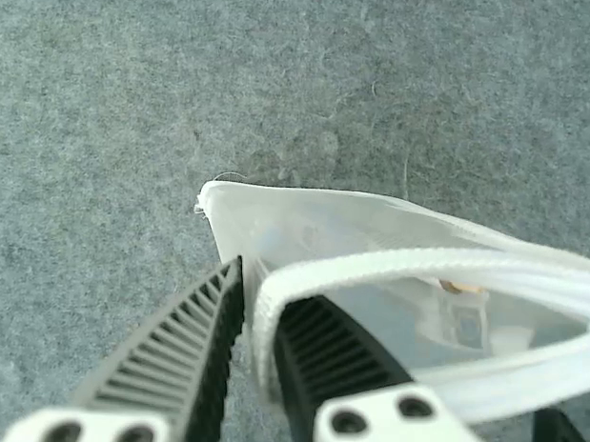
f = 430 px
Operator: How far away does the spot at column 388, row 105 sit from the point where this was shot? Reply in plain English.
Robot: The depth of the spot at column 388, row 105 is 0.301 m.
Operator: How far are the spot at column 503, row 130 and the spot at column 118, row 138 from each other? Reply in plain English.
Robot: The Euclidean distance from the spot at column 503, row 130 to the spot at column 118, row 138 measures 0.265 m.
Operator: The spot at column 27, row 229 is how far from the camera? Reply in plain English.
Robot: The distance from the camera to the spot at column 27, row 229 is 0.274 m.
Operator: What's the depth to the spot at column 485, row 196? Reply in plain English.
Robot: The camera is separated from the spot at column 485, row 196 by 0.304 m.
